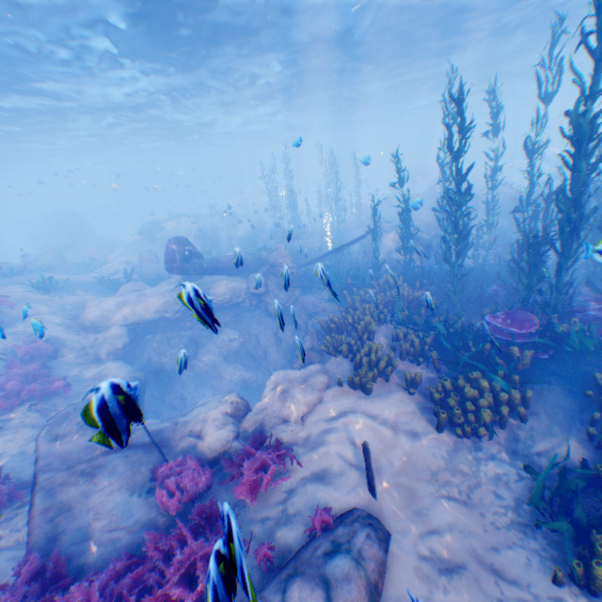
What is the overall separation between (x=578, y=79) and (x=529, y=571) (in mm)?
8442

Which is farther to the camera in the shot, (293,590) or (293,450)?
(293,450)

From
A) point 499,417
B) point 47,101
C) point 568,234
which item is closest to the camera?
point 499,417

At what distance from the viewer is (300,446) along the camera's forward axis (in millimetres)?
6281

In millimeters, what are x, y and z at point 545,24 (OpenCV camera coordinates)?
(16016, -18114, 19750)

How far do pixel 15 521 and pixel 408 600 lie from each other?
7.28m

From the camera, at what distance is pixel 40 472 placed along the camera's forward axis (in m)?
5.75

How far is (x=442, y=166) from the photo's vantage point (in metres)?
12.4

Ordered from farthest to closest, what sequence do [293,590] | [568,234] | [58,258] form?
[58,258], [568,234], [293,590]

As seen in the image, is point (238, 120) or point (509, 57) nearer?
point (509, 57)

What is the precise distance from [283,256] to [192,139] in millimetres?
35341

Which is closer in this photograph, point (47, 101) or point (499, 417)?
point (499, 417)

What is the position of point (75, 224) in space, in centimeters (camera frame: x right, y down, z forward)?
(-2559, -871, 3419)

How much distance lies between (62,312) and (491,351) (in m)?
18.2

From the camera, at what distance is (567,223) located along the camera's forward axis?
662cm

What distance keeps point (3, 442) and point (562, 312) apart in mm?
15035

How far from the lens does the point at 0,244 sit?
43156 millimetres

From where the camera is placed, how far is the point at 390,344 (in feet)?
27.5

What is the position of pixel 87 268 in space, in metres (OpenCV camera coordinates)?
(-17.60, -2.68, 24.86)

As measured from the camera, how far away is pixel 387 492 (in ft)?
17.0

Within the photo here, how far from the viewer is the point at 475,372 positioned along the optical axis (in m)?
6.43

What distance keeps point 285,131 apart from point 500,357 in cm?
4659

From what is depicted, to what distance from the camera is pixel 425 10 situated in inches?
624
